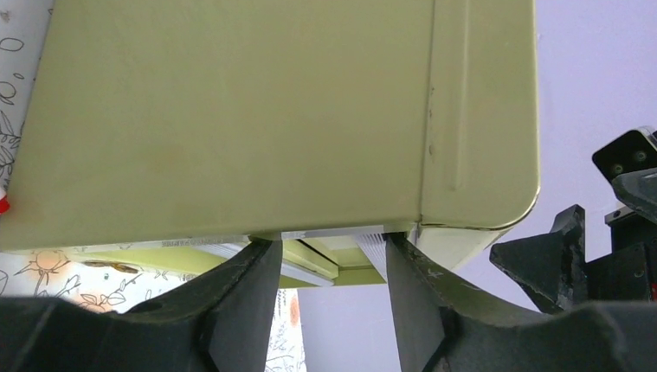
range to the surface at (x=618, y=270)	23.5 cm
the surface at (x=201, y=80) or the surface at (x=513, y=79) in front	the surface at (x=513, y=79)
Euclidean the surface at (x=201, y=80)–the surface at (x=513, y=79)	11.4 cm
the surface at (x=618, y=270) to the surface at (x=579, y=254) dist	2.8 cm
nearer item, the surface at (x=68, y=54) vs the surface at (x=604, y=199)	the surface at (x=68, y=54)
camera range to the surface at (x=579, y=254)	26.2 cm
